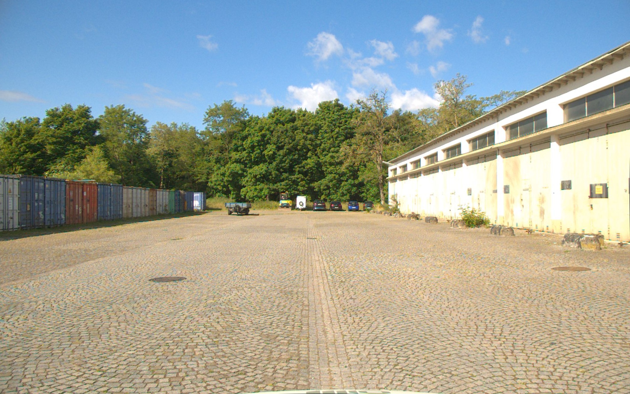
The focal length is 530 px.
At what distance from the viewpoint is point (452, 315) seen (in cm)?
716

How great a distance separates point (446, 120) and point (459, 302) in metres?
63.0

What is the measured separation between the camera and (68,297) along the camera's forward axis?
9114 mm

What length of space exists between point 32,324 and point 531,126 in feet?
70.7

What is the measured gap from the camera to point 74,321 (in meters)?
7.04

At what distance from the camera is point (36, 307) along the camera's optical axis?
807 cm

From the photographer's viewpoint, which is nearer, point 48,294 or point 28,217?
point 48,294

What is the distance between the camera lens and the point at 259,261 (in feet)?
46.8

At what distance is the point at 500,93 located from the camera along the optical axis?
76.6 meters

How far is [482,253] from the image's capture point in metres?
14.3

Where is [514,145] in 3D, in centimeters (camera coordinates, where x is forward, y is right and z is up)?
(2480, 909, 213)

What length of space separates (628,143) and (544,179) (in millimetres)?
5881

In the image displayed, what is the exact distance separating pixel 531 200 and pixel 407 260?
12283 mm

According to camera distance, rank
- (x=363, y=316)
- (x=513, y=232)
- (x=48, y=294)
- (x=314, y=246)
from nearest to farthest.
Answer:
(x=363, y=316) < (x=48, y=294) < (x=314, y=246) < (x=513, y=232)

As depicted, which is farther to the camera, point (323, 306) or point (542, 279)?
point (542, 279)

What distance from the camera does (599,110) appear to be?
708 inches

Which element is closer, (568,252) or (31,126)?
(568,252)

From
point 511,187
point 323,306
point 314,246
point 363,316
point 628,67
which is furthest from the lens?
point 511,187

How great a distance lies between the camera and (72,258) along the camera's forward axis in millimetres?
16011

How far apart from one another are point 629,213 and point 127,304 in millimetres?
14923

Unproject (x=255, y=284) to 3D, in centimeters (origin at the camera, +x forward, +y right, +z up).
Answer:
(1002, -123, -164)

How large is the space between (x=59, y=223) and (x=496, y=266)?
2618cm

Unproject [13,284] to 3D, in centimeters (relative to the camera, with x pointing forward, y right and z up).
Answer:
(1092, -632, -177)
